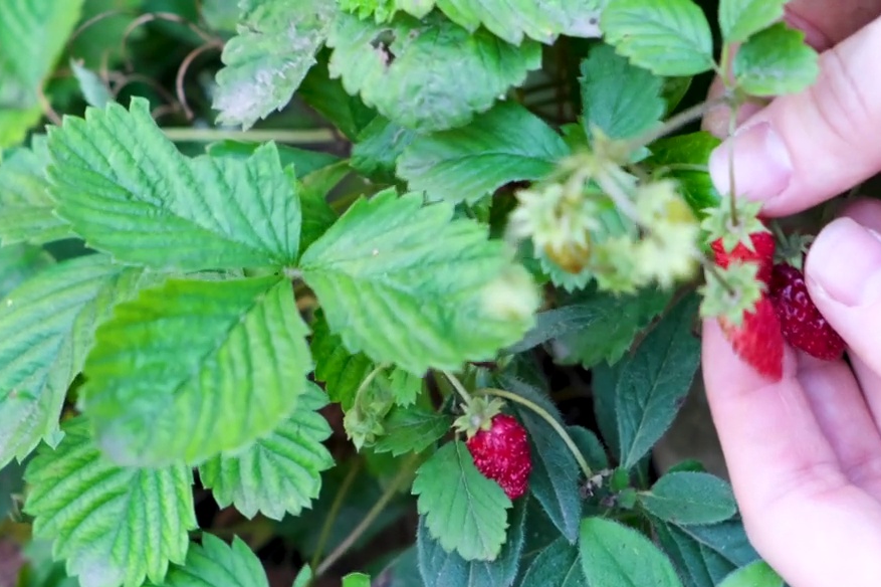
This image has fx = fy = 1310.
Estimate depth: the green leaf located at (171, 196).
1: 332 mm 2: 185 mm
2
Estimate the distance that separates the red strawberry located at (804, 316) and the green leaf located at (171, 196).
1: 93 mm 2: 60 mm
1
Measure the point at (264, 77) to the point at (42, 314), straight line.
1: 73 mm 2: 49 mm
2
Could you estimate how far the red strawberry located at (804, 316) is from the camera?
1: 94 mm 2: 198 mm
2
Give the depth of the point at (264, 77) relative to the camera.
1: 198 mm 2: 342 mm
1
